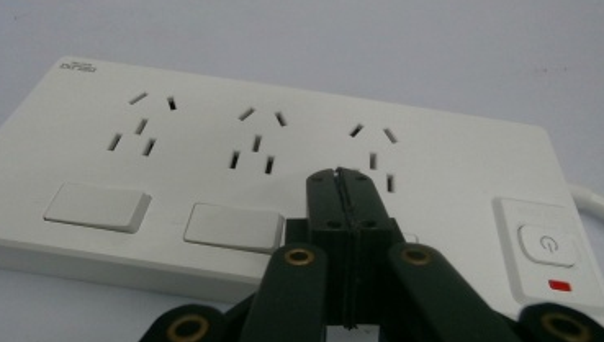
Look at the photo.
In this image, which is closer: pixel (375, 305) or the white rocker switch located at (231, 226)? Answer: pixel (375, 305)
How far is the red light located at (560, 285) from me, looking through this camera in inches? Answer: 4.3
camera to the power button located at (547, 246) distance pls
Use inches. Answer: 4.6
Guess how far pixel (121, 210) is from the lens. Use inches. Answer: 4.4
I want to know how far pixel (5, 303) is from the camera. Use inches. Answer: 4.6
